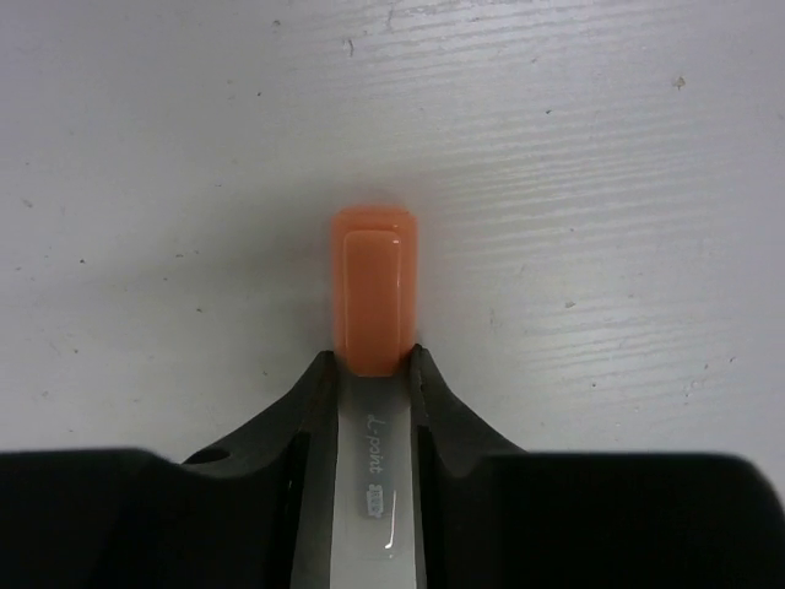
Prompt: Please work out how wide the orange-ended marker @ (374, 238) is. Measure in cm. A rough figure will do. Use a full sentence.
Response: Measured across, the orange-ended marker @ (374, 238) comes to 2 cm.

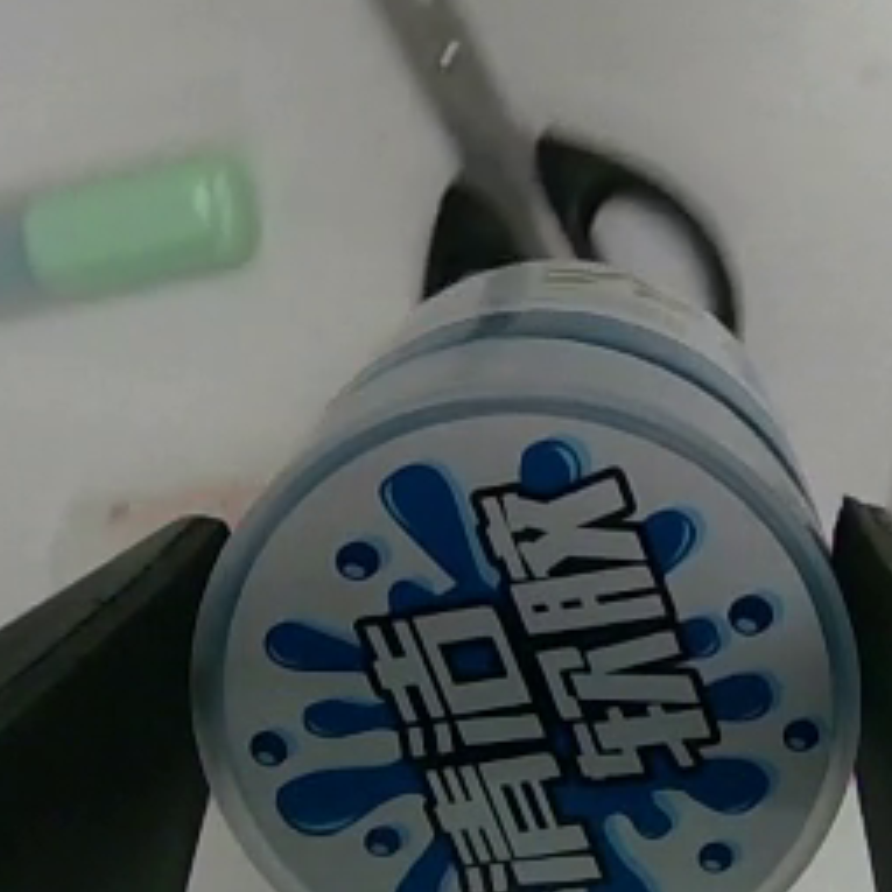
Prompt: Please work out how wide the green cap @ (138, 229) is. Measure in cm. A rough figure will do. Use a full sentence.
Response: Measured across, the green cap @ (138, 229) comes to 2 cm.

